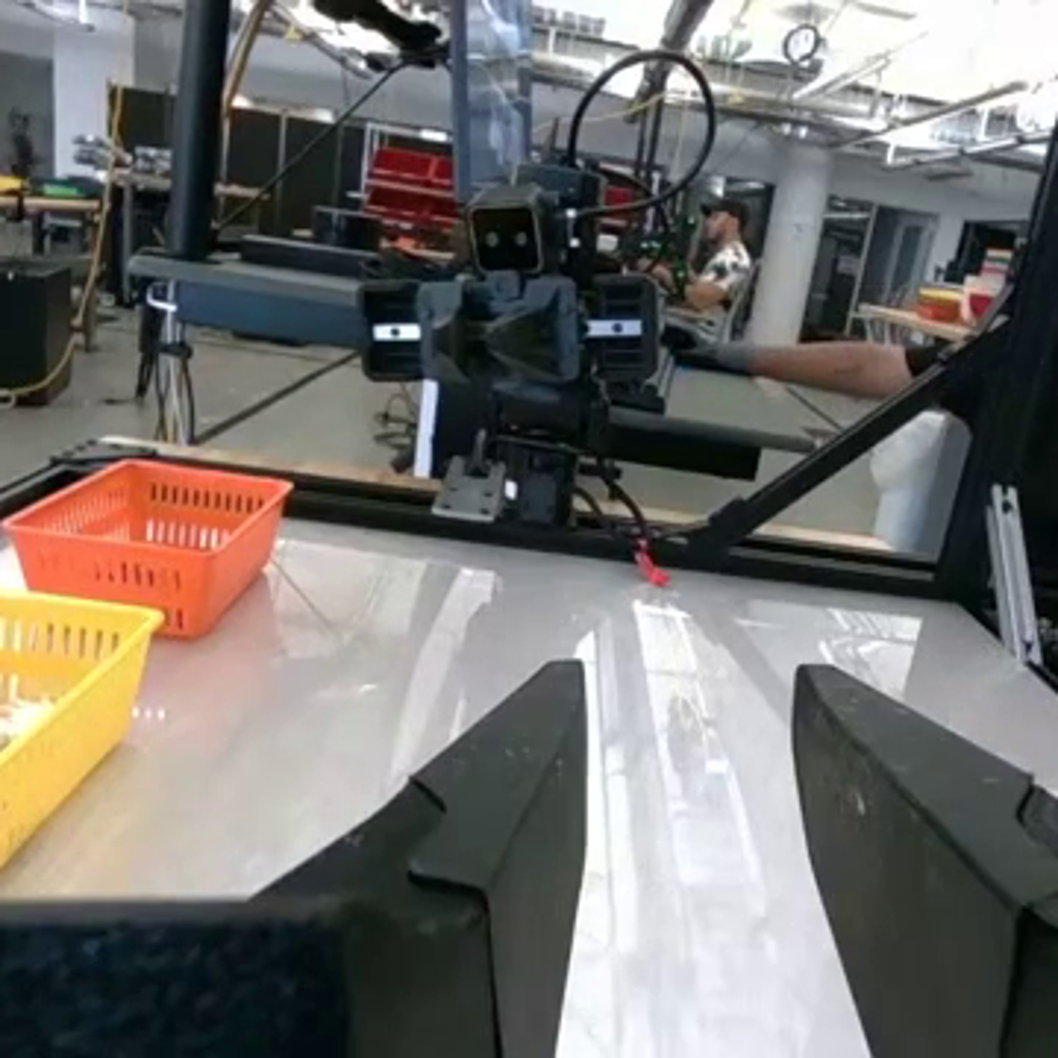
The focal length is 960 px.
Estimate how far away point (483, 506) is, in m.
0.78
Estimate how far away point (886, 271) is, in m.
4.32
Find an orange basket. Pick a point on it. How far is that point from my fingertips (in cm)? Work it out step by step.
Where the fingertips would meet: pixel (696, 705), depth ≈ 11.0 cm
Orange basket: pixel (113, 542), depth ≈ 49.5 cm
Forward = object depth - fingertip depth = 49.5 - 11.0 = 38.5 cm
Right of the fingertips ≈ -26.8 cm
Down from the fingertips ≈ -1.7 cm
Straight-line distance = sqrt(forward^2 + right^2 + down^2) = sqrt(38.5^2 + (-26.8)^2 + (-1.7)^2) = 46.9 cm
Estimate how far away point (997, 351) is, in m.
0.75
